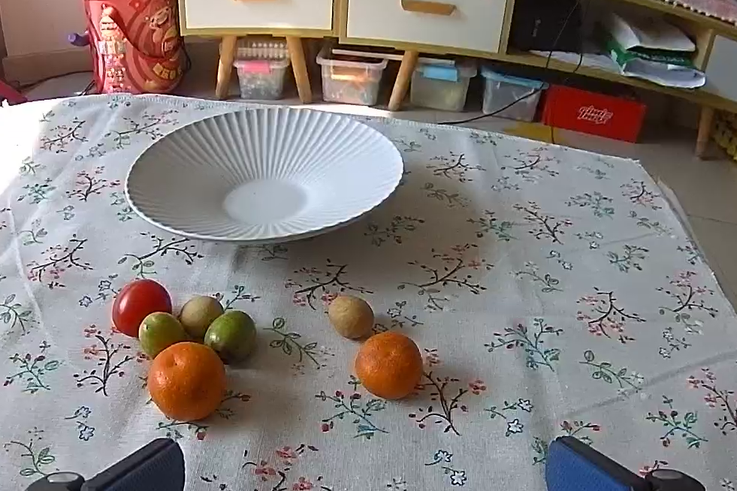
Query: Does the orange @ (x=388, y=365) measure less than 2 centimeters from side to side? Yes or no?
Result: No.
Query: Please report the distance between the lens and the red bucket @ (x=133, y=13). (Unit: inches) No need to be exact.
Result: I'd say 45 inches.
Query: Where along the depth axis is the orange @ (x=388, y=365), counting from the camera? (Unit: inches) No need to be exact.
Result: It's 11 inches away.
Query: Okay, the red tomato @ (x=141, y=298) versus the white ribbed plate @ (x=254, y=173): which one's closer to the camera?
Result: The red tomato sits closer.
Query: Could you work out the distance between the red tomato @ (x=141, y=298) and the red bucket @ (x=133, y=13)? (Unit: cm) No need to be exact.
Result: Roughly 118 centimeters.
